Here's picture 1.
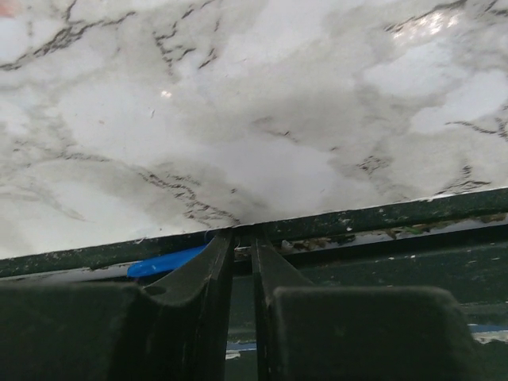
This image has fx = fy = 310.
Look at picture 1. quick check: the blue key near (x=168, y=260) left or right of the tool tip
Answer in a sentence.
Relative to the end effector, the blue key near (x=168, y=260) falls on the left.
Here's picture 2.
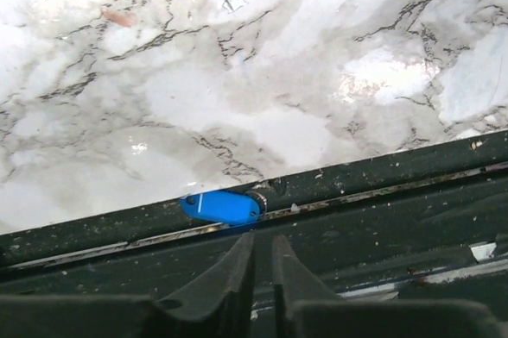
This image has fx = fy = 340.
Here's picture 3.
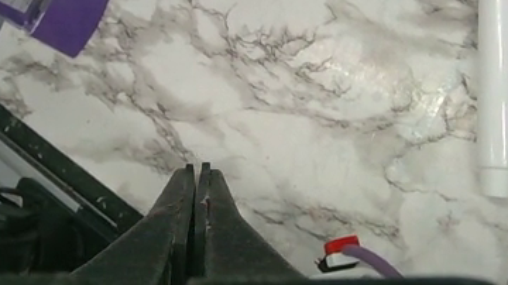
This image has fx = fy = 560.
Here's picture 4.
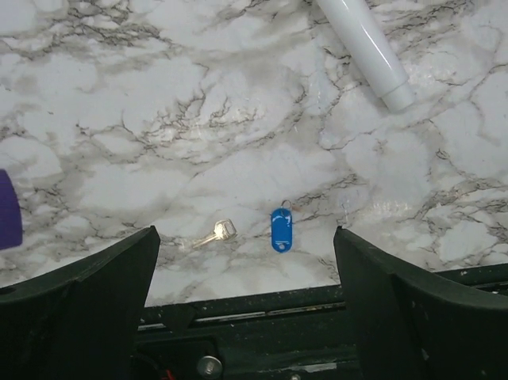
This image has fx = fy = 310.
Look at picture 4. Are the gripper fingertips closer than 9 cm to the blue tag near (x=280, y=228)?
No
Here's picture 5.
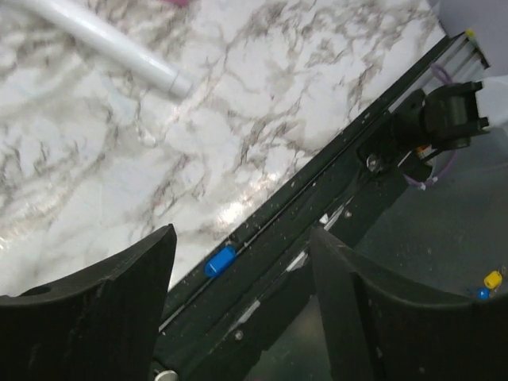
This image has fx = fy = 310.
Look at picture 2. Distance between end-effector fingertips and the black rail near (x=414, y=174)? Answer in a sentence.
The black rail near (x=414, y=174) is located 11.4 cm from the end effector's fingertips.
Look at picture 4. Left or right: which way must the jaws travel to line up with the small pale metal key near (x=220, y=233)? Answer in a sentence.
Horizontally, the small pale metal key near (x=220, y=233) is offset from the gripper to the left.
